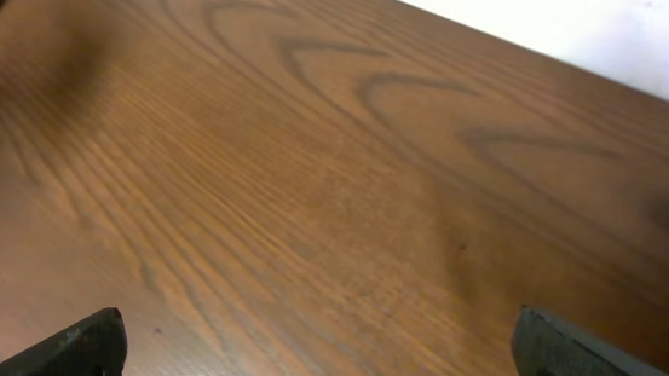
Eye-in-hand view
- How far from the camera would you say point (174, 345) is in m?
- 0.278 meters
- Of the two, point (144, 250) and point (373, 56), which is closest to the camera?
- point (144, 250)
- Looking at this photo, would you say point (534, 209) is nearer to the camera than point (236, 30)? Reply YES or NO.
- YES
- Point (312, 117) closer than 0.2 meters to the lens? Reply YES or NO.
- NO
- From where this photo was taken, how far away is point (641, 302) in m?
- 0.259 meters
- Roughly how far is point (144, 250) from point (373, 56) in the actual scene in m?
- 0.265 meters
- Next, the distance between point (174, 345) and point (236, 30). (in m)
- 0.306 meters
